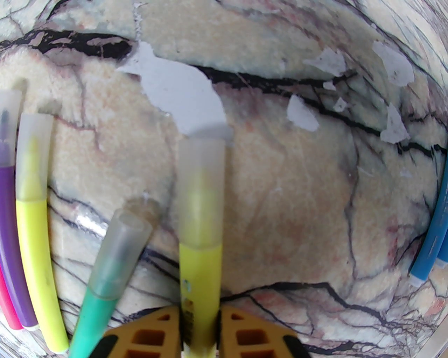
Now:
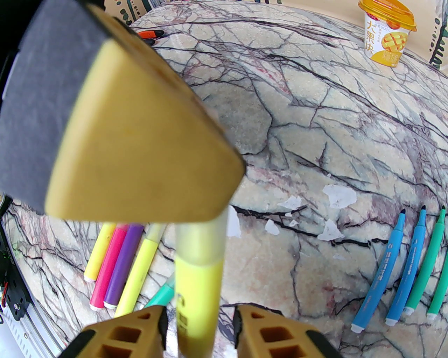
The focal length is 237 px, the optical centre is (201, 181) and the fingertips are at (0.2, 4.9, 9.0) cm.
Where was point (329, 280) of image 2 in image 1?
[395, 215]
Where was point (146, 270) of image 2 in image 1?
[47, 258]
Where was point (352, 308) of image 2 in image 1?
[412, 251]
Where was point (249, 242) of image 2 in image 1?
[255, 153]
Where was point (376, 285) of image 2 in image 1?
[442, 220]
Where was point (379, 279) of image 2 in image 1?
[445, 211]
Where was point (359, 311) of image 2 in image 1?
[419, 256]
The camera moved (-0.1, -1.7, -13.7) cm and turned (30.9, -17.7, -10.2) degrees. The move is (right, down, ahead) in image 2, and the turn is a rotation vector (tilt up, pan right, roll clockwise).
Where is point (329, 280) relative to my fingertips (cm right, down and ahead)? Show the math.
Same point in image 1: (395, 215)
Lens distortion: too large to triangulate
Estimated depth: about 16.7 cm
Right of the camera: about 11.1 cm
Down from the camera: about 8.6 cm
From the fingertips = (right, down, depth) - fingertips = (11.1, 8.6, 16.7) - (0.2, 4.9, 9.0) = (10.9, 3.7, 7.7) cm
Would closing now pinch that exact spot? no
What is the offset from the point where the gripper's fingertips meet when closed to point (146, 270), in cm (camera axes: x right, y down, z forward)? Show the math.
Same point in image 1: (47, 258)
Lens distortion: small
Corrected for the turn = (47, 258) rotated by (-30.9, 17.7, 10.2) degrees = (80, 383)
Disparity in y = 383 - 270 = 113 px
Pixels from centre = 383 - 181 = 202 px
Depth = (focal length * move down - pixels from centre * move ahead) / disparity = (237 * (-1.7) - 202 * (-13.7)) / 113 = (-402.9 - (-2767.4)) / 113 = 2364.5 / 113 = 20.9 cm
Right of the camera: about -5.3 cm
Down from the camera: about 8.6 cm
From the fingertips = (right, down, depth) - fingertips = (-5.3, 8.6, 20.9) - (0.2, 4.9, 9.0) = (-5.5, 3.7, 11.9) cm
Would closing now pinch that exact spot? no
